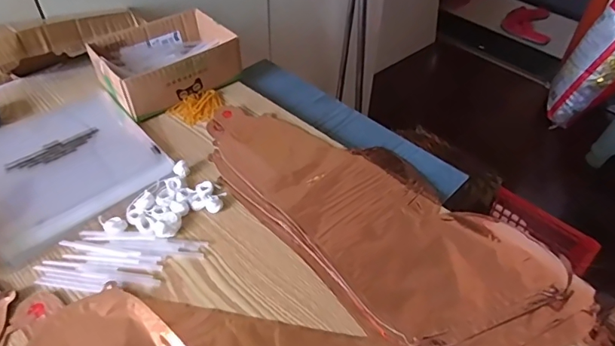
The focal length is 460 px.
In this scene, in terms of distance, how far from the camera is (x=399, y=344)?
43.1 centimetres

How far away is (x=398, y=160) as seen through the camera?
2.059 feet

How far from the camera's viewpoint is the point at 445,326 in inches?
17.41

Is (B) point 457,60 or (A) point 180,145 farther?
(B) point 457,60

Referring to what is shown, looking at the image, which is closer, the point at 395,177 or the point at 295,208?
the point at 295,208

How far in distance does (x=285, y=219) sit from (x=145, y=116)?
0.272 meters

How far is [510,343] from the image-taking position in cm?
44.0

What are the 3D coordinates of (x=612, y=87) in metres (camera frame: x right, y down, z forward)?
(1.163, -0.328, 1.755)

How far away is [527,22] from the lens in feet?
8.075

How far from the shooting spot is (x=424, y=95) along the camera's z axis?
2252 mm

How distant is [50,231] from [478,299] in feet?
1.526

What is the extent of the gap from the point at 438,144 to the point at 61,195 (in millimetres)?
697

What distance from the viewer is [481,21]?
8.257 ft

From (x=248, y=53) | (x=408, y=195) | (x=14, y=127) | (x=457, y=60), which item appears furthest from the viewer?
(x=457, y=60)

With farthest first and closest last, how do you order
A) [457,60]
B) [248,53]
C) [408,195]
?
[457,60]
[248,53]
[408,195]

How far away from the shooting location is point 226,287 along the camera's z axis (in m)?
0.474

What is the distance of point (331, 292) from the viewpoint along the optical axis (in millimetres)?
469

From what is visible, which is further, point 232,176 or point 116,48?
point 116,48

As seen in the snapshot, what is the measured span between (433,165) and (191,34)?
440mm

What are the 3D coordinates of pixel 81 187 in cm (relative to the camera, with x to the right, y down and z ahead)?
(-27.5, 1.7, 56.5)

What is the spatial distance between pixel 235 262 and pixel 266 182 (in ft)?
0.373

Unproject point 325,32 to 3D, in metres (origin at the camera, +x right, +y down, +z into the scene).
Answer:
(0.050, -0.394, 1.286)

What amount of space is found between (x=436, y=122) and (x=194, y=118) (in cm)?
180.7
